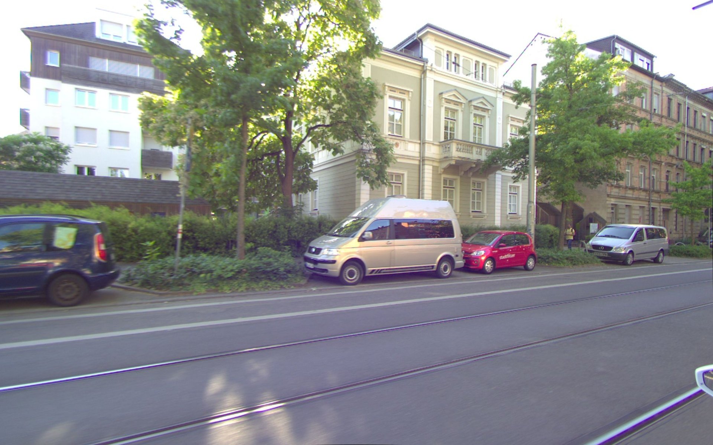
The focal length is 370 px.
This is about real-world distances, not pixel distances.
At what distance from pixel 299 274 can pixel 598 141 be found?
15228mm

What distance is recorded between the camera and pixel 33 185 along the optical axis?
11842 millimetres

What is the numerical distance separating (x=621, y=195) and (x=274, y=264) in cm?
3299

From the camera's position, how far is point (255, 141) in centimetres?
1758

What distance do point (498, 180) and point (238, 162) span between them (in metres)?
18.0

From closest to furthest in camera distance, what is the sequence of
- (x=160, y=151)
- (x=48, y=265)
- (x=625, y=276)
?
(x=48, y=265) < (x=625, y=276) < (x=160, y=151)

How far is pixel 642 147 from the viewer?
15119 mm

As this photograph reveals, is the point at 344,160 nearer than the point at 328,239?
No

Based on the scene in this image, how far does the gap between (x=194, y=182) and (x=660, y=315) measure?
470 inches

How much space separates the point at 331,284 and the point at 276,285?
55.0 inches

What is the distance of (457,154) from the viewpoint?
19.4m

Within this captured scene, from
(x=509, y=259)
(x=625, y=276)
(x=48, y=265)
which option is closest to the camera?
(x=48, y=265)

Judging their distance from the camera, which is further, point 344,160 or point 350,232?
point 344,160

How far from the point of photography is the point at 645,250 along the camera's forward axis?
18.5m

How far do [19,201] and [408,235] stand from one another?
11.4m

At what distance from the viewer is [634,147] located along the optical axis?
15.5 metres

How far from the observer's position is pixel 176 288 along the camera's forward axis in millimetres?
8053

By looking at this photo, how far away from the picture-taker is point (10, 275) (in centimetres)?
640

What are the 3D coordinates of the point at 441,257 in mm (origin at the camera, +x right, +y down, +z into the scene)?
(2603, 971, 11560)

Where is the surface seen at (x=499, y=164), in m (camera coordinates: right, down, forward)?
(8.18, -3.42, 21.29)

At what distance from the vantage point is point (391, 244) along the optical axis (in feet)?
34.4

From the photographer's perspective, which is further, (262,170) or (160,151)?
(160,151)

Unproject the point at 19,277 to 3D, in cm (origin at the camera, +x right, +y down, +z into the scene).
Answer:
(-599, 90, 644)
